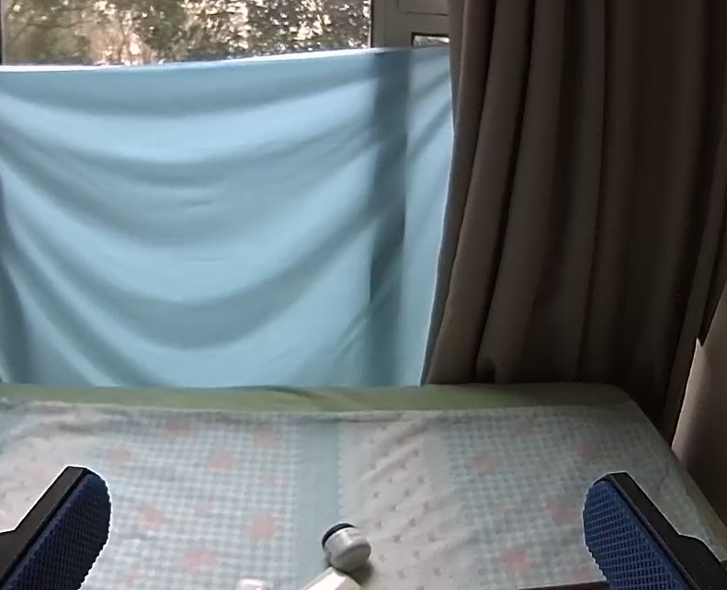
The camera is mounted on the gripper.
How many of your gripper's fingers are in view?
Two fingers.
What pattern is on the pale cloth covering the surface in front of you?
It has blue-and-white checks with pinkish motifs, along with a paler strip of small marks.
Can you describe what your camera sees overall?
I see a cloth-covered surface in front of a window, with a few small pale objects near the bottom of the view. A light blue cloth hangs across much of the window, and a heavy brownish curtain hangs on the right. My two gripper fingers show at the lower corners.
How far is the small grey-capped jar seen at (x=347, y=547) away from the blue cloth seen at (x=185, y=211)?
Approx. 760 millimeters
